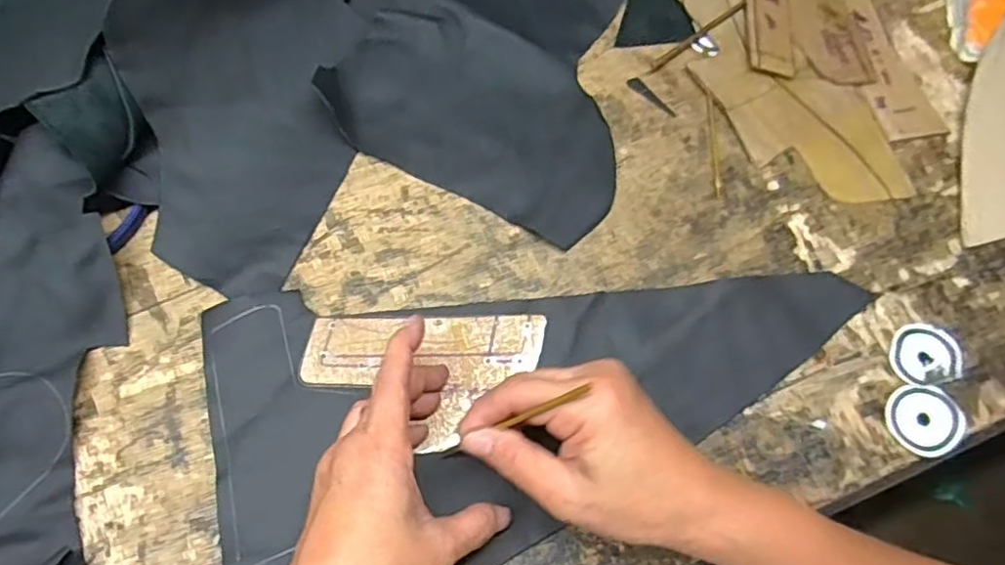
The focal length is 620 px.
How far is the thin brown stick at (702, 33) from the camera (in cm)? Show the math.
Edges: (650, 70), (745, 2)
Physical size ≈ 7.5 cm
Size in pixels = √((745 − 650)² + (70 − 2)²) = 117 px
Distance from the camera = focal length × physical size / size in pixels = 620 × 7.5 / 117 = 39.7 cm
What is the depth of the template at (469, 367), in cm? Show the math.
Edges: (299, 369), (538, 366)
Physical size ≈ 13.2 cm
Size in pixels = √((538 − 299)² + (369 − 366)²) = 239 px
Distance from the camera = focal length × physical size / size in pixels = 620 × 13.2 / 239 = 34.2 cm
